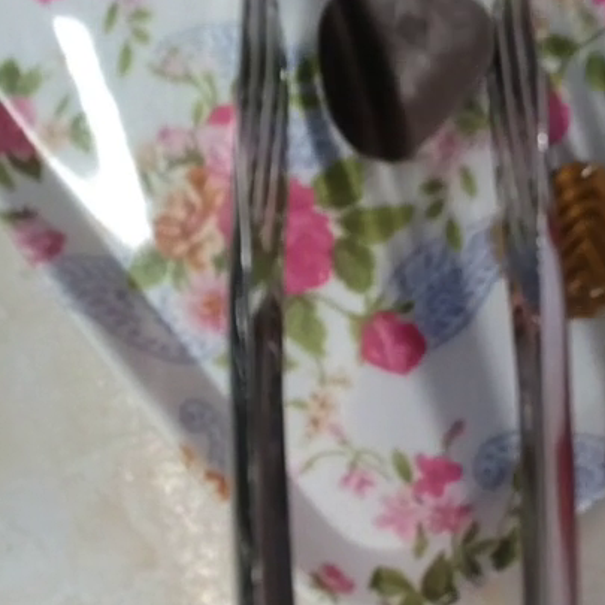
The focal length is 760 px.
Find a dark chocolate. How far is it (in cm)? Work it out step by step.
Position in the image: (401, 59)
Endpoints: (323, 78), (481, 78)
Size in the image = 481 − 323 = 158 px
Actual size ≈ 2.9 cm
Distance = focal length × actual size / size in the image = 760 × 2.9 / 158 = 13.9 cm
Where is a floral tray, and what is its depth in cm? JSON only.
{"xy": [82, 108], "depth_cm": 14.9}
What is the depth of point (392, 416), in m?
0.152
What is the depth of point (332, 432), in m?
0.153
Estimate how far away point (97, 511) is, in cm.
15.8
